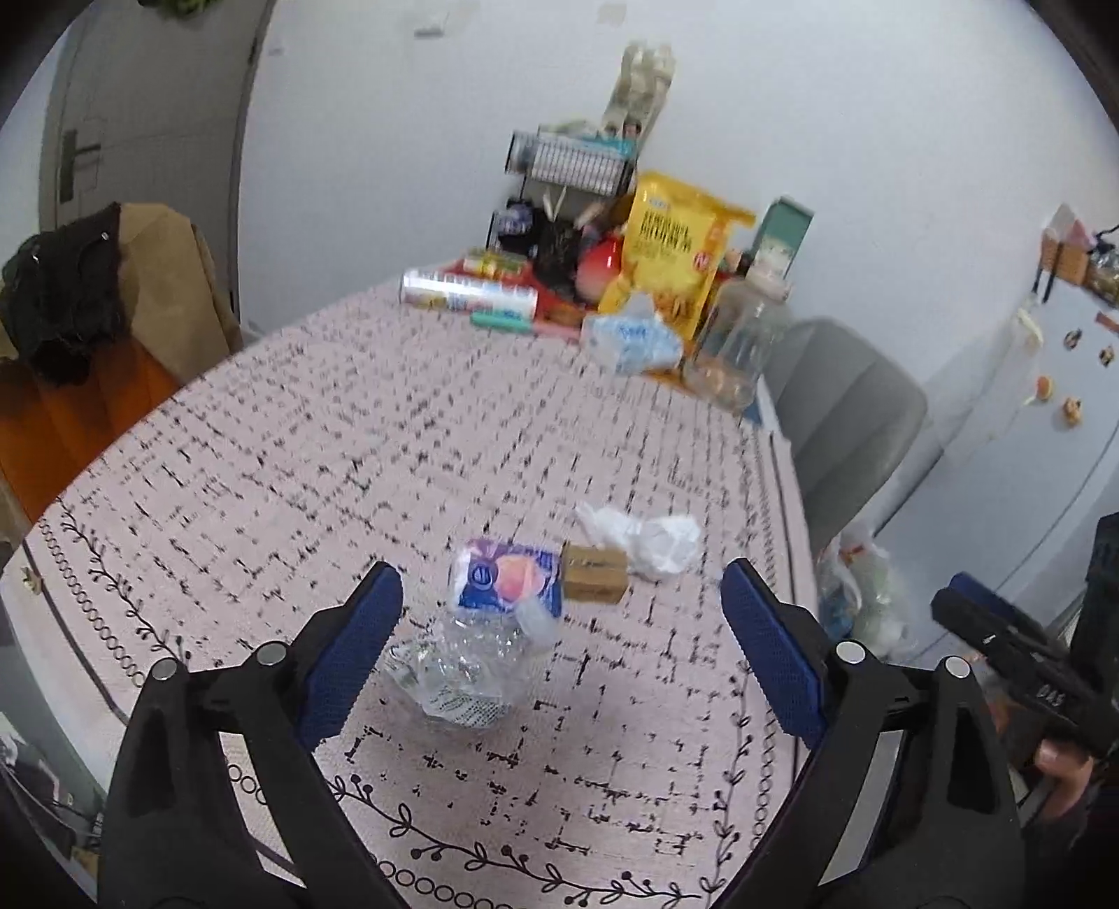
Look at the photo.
Query: At what distance from the camera does the pink patterned tablecloth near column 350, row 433 appear in cm? Tell me briefly.
Result: Close to 35.7 centimetres.
Query: At what distance from the camera does the crumpled white tissue appear in cm? Tell me briefly.
Result: Close to 29.1 centimetres.
Query: At what distance from the camera does the small brown cardboard box appear in cm? Tell me briefly.
Result: Close to 28.7 centimetres.
